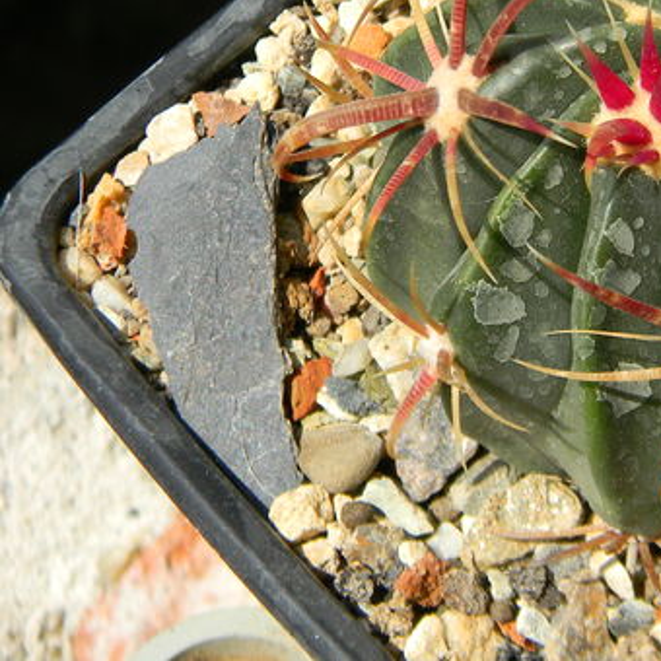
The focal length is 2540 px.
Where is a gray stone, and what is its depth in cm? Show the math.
Position in the image: (218, 300)
Opposite edges: (195, 144), (257, 498)
Size in pixels = √((257 − 195)² + (498 − 144)²) = 359 px
True size ≈ 3.6 cm
Depth = focal length × true size / size in pixels = 2540 × 3.6 / 359 = 25.5 cm
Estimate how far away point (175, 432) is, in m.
0.245
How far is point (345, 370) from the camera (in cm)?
25.4
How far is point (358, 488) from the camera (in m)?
0.249
